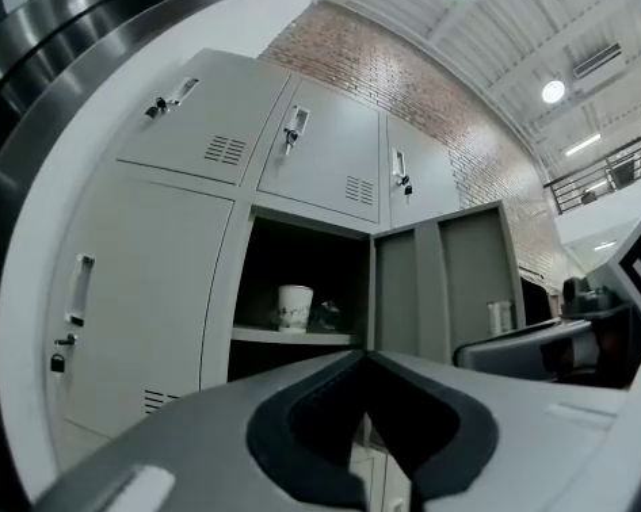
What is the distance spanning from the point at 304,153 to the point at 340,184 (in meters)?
0.105

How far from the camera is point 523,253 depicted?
5.154 ft

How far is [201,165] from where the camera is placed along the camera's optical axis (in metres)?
0.342

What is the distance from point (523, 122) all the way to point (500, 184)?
11.059ft

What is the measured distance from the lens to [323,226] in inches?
15.90

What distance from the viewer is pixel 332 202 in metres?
0.411

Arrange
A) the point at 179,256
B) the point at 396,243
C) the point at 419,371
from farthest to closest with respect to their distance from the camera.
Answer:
the point at 396,243 > the point at 179,256 > the point at 419,371

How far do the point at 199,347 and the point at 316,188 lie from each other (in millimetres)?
345

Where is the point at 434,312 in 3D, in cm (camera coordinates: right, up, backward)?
(17.6, -9.1, -28.3)

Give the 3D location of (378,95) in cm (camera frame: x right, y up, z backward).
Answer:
(40.9, 126.3, -129.6)

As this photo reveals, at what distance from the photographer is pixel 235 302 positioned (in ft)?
1.070

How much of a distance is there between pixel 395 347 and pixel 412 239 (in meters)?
0.202

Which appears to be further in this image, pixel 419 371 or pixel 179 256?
pixel 179 256

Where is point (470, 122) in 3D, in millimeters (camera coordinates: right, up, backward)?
(1882, 1760, -1897)

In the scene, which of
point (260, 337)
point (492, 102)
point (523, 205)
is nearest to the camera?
point (260, 337)

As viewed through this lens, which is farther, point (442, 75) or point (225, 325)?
point (442, 75)

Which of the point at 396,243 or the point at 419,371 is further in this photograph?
the point at 396,243

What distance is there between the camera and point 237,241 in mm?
334

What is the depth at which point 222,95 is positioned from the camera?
39.1 cm

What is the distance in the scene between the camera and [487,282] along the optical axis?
0.786ft

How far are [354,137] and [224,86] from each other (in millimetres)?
353

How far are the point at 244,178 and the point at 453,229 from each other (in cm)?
38.7

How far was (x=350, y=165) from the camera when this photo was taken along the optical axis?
45.3cm
